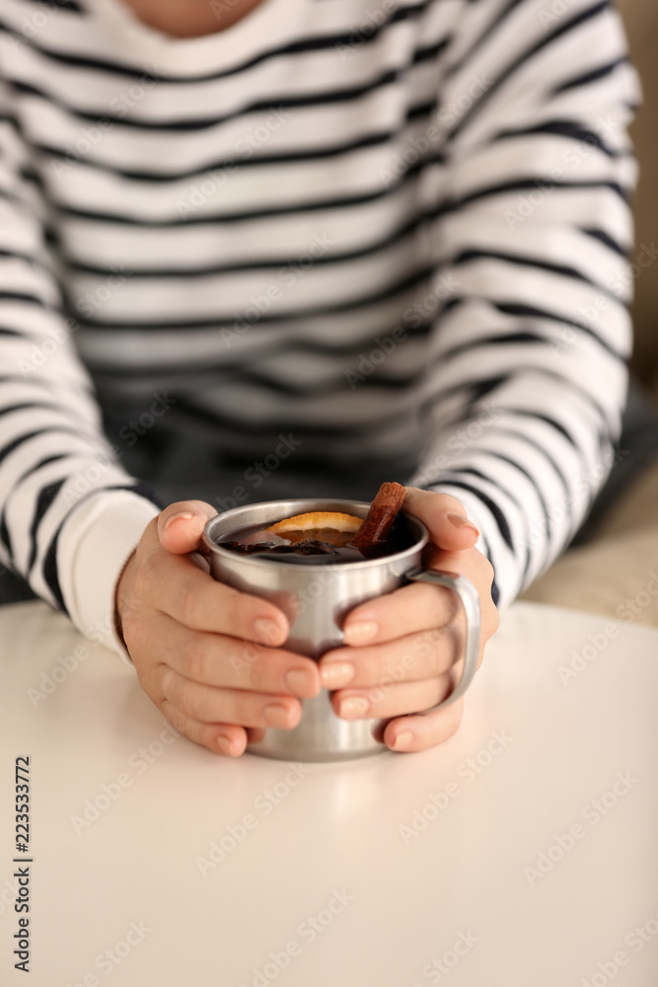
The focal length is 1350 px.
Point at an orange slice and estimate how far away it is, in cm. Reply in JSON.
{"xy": [318, 527], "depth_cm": 54.2}
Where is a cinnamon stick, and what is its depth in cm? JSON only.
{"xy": [380, 516], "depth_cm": 53.3}
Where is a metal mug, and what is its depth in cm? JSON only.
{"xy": [326, 617], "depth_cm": 50.5}
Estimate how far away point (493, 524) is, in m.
0.642
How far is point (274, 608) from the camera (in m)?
0.505
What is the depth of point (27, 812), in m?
0.496
